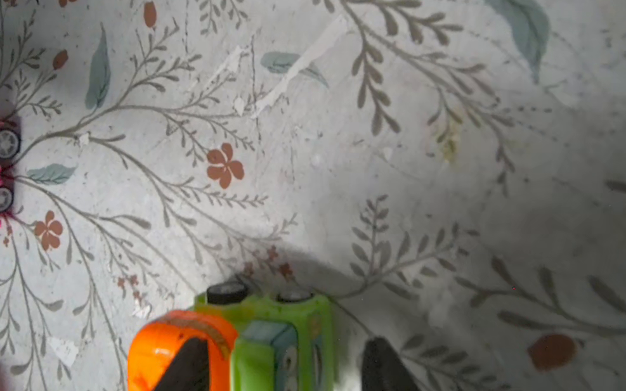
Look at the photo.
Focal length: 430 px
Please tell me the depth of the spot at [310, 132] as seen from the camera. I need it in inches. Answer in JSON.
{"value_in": 5.2}
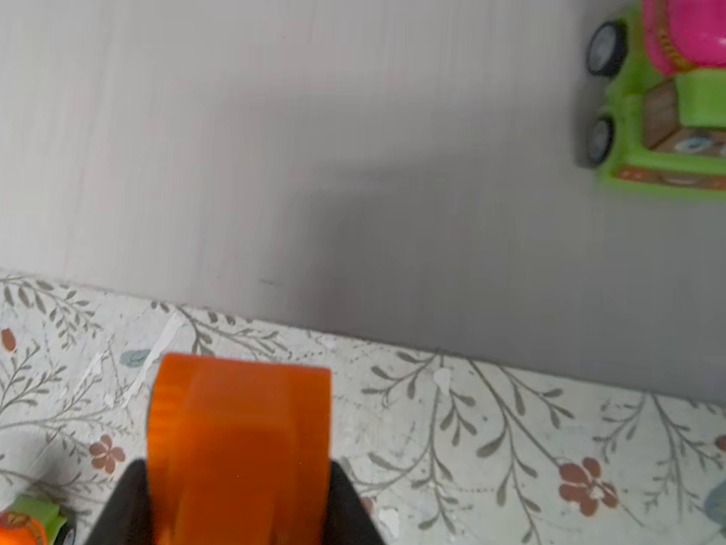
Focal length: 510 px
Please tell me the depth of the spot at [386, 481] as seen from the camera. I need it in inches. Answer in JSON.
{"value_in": 8.4}
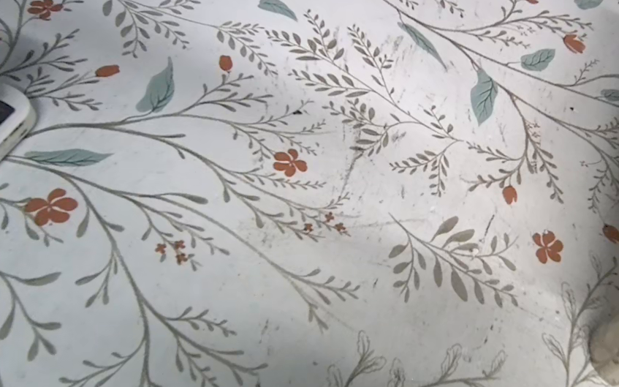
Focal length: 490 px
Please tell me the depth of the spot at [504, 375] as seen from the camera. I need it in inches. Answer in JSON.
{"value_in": 7.4}
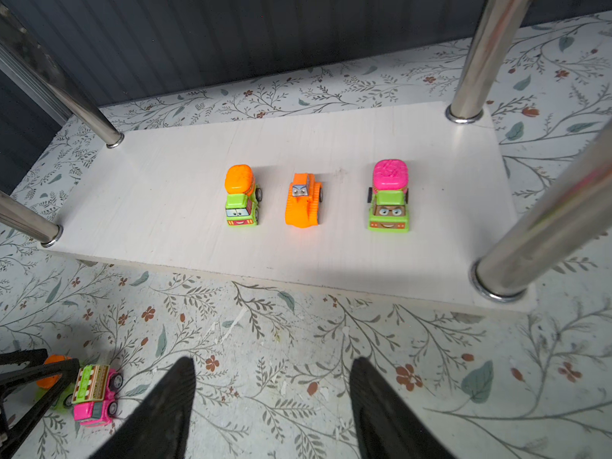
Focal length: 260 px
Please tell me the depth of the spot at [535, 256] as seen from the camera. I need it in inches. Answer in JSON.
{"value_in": 5.7}
